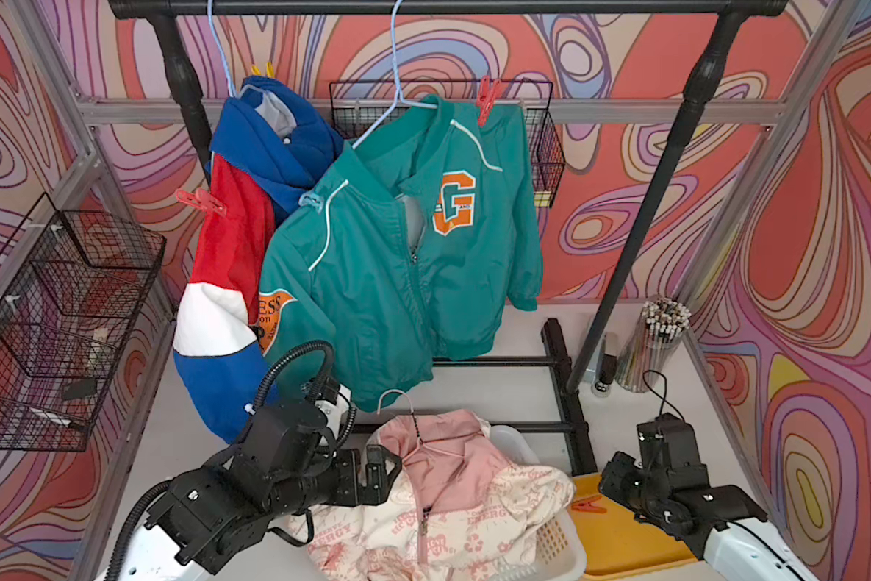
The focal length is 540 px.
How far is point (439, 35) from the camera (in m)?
0.855
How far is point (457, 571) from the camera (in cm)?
83.2
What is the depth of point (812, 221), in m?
0.868
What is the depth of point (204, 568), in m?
0.464
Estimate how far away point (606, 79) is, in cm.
90.2
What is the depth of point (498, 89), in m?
0.915
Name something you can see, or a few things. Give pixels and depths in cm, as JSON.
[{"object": "red clothespin on green jacket", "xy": [488, 87], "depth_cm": 91.1}, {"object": "black clothes rack", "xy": [575, 376], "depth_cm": 99.9}, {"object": "red clothespin on blue jacket", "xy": [210, 203], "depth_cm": 54.6}, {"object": "white perforated plastic basket", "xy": [555, 560], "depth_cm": 82.7}, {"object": "cup of pencils", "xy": [662, 323], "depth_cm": 94.6}, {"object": "green kids jacket", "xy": [413, 248], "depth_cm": 73.6}]
